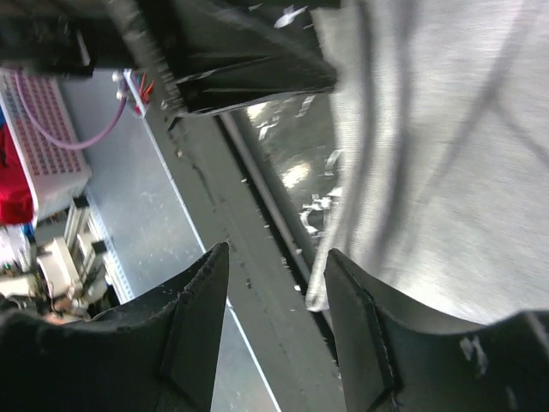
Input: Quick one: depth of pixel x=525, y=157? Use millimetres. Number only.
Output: 162
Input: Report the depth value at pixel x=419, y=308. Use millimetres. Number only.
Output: 80
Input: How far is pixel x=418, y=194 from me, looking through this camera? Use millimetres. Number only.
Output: 205
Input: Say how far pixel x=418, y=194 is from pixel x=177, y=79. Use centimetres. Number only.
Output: 15.0
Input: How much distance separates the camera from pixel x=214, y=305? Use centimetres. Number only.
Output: 11.8
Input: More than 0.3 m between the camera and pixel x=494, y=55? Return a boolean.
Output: false
